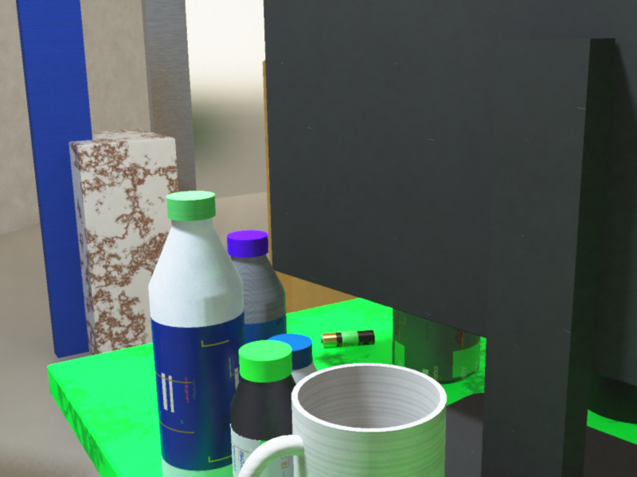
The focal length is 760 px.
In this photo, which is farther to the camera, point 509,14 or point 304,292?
point 304,292

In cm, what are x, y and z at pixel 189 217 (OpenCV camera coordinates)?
(-7.8, -1.3, 46.6)

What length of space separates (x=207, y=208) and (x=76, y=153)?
2.07 meters

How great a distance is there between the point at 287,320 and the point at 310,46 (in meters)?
0.33

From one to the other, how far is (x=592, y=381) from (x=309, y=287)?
1766mm

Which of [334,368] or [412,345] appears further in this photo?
[412,345]

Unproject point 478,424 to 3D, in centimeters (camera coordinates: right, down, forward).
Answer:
(11.6, 13.5, 55.5)

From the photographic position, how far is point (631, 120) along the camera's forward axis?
39.7 centimetres

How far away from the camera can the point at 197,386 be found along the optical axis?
477 millimetres

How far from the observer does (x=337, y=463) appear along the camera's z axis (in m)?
0.37

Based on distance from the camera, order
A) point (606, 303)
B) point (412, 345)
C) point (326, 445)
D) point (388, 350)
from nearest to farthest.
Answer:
1. point (326, 445)
2. point (606, 303)
3. point (412, 345)
4. point (388, 350)

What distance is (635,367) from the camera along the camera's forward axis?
42.0cm

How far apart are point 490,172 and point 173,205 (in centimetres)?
19.5

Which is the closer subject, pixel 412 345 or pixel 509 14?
pixel 509 14

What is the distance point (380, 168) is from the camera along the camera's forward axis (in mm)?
538

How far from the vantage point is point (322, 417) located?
0.44m

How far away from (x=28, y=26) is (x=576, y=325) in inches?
89.81

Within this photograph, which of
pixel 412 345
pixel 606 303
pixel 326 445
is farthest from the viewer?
pixel 412 345

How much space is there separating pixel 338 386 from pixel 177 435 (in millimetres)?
120

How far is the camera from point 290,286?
231.7 cm

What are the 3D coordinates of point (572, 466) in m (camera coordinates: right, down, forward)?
(0.148, 0.133, 0.445)

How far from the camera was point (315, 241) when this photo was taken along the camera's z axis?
605 millimetres

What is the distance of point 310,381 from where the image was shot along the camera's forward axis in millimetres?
424
